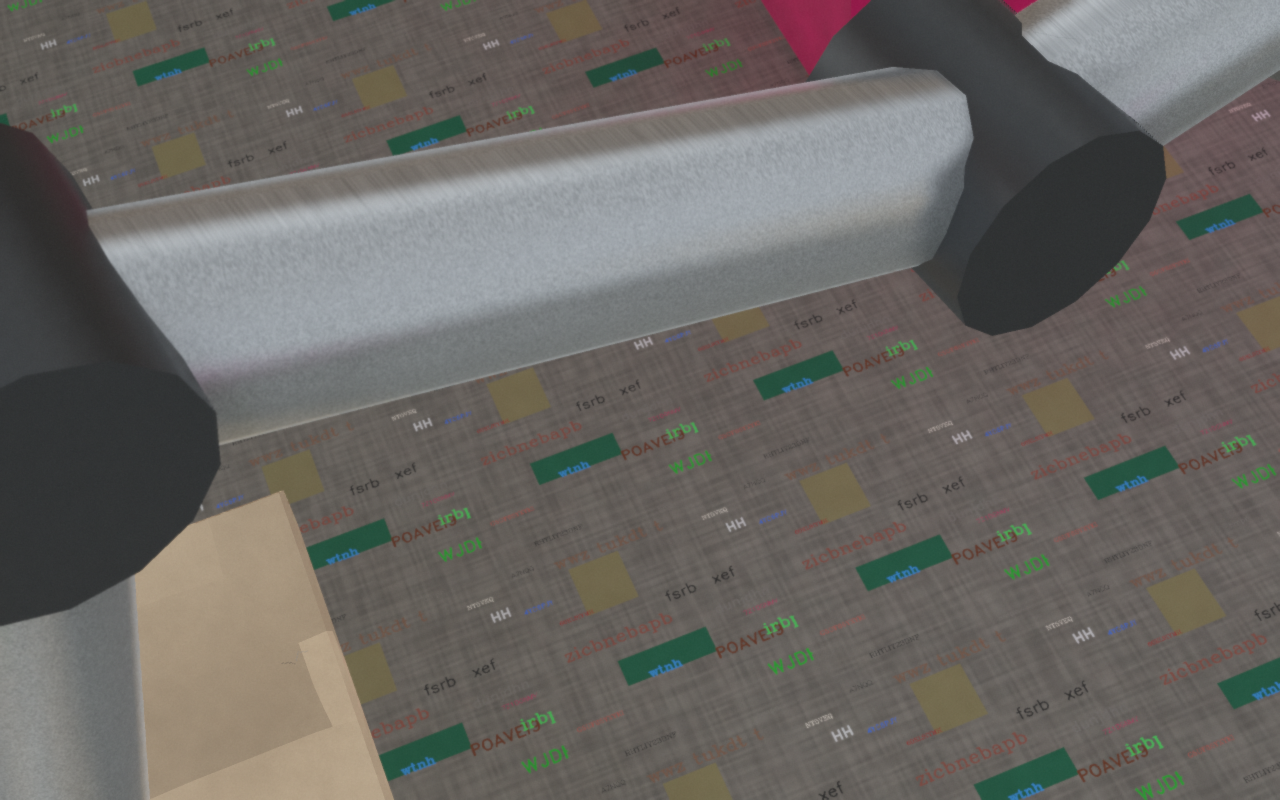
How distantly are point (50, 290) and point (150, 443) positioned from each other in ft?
0.09

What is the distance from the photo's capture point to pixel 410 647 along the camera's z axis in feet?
5.13

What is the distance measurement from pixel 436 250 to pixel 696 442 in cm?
132.9

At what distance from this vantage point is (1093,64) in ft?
1.35

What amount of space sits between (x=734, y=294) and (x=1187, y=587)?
1242 millimetres

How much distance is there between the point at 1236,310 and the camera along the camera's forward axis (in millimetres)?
1687

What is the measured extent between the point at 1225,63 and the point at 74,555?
0.842ft

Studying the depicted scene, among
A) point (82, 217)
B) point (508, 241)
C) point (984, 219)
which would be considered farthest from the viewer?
point (984, 219)

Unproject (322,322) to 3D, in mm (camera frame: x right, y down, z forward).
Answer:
(-51, -12, 319)

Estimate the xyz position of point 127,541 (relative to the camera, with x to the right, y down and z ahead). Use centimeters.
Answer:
(-7.9, 2.2, 30.9)

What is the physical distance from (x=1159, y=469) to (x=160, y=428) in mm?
1397

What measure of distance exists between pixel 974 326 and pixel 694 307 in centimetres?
7.8

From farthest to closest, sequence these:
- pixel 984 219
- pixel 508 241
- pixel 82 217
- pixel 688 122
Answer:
pixel 984 219, pixel 688 122, pixel 508 241, pixel 82 217

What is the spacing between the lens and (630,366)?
67.19 inches

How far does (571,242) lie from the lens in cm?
34.6

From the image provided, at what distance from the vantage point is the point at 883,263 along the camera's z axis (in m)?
0.40

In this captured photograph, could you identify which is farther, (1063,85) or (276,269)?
(1063,85)

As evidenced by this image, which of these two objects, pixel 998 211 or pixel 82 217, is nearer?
pixel 82 217

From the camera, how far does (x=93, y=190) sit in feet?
6.17

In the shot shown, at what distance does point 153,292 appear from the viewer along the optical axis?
0.30 metres

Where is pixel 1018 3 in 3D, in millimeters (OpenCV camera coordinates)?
(338, -354, 1776)

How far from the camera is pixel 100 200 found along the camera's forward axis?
73.68 inches
